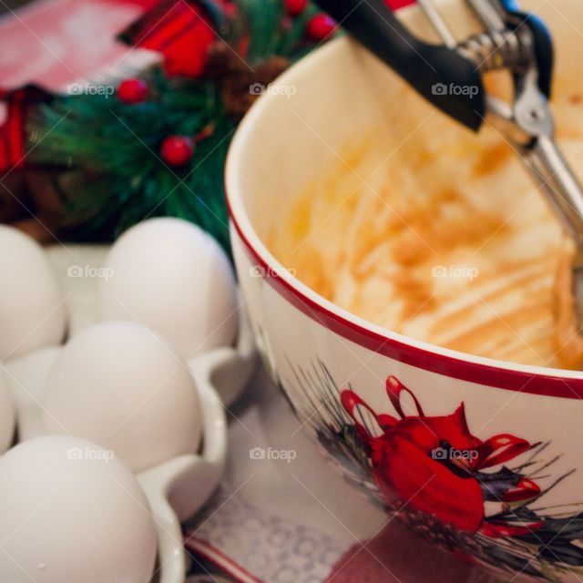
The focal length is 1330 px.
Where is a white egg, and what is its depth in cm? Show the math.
Pixel: (125, 394)
Endpoints: (57, 358), (199, 436)
Size in pixels = √((199 − 57)² + (436 − 358)²) = 162 px
Physical size ≈ 5.0 cm
Distance = focal length × physical size / size in pixels = 1330 × 5.0 / 162 = 41.0 cm
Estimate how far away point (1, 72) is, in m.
0.604
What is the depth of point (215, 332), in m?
0.455
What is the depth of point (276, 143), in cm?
45.3
